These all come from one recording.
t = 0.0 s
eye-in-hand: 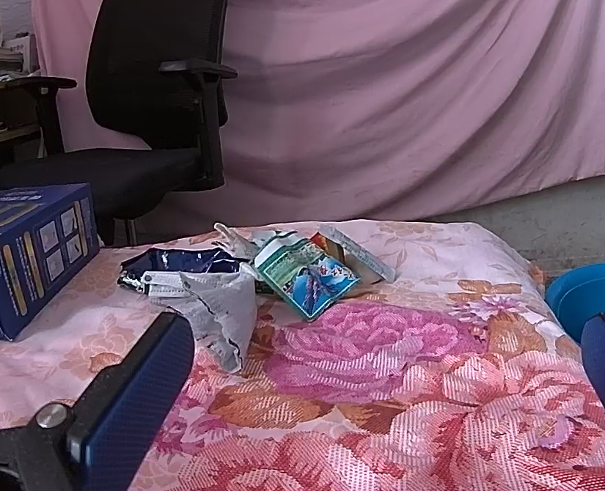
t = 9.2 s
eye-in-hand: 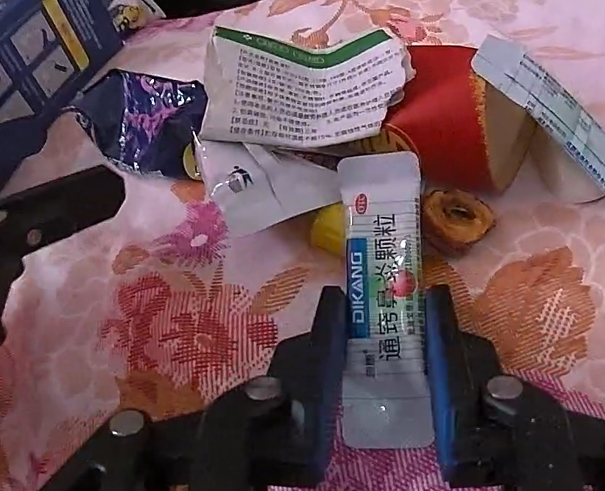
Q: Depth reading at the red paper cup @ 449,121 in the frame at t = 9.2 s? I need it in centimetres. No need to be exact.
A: About 13 cm.
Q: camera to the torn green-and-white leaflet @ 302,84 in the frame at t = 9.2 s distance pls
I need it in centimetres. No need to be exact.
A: The camera is 15 cm from the torn green-and-white leaflet @ 302,84 in the frame at t = 9.2 s.
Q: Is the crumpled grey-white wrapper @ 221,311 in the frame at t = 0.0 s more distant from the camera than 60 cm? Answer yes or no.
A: No
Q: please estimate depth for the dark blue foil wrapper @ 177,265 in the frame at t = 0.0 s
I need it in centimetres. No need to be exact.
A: It's 34 cm away.
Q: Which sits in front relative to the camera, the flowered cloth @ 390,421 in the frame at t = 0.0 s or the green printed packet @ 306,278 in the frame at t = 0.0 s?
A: The flowered cloth is the nearer one.
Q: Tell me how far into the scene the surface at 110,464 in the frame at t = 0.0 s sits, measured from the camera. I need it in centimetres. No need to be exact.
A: The camera is 7 cm from the surface at 110,464 in the frame at t = 0.0 s.
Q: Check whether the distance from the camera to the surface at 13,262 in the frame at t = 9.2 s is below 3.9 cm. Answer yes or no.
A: No
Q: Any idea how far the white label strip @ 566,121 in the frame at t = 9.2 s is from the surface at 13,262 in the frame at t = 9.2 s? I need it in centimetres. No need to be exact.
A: My estimate is 16 cm.
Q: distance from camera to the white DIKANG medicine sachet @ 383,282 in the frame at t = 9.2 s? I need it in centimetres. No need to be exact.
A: It's roughly 11 cm from the lens.
